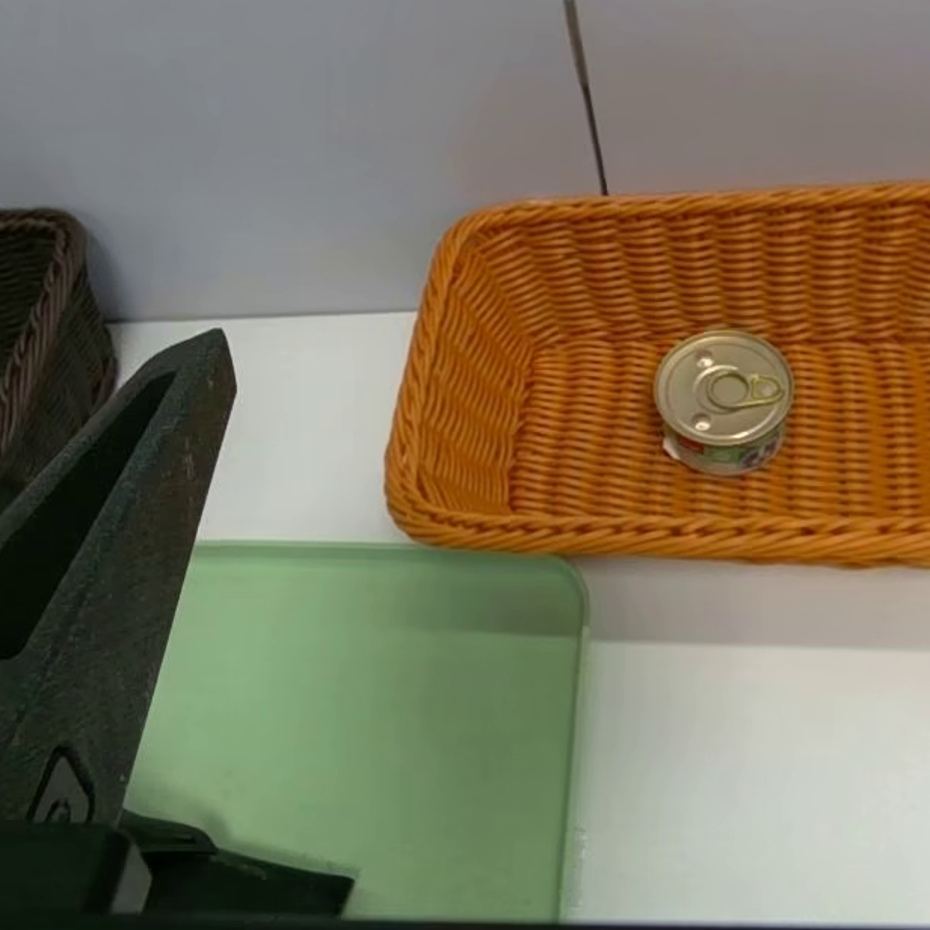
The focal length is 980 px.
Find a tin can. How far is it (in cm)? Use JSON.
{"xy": [722, 372], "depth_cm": 48.0}
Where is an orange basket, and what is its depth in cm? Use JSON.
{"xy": [876, 274], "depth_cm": 49.6}
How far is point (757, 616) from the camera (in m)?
0.456
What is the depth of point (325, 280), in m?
0.597
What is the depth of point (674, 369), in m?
0.486
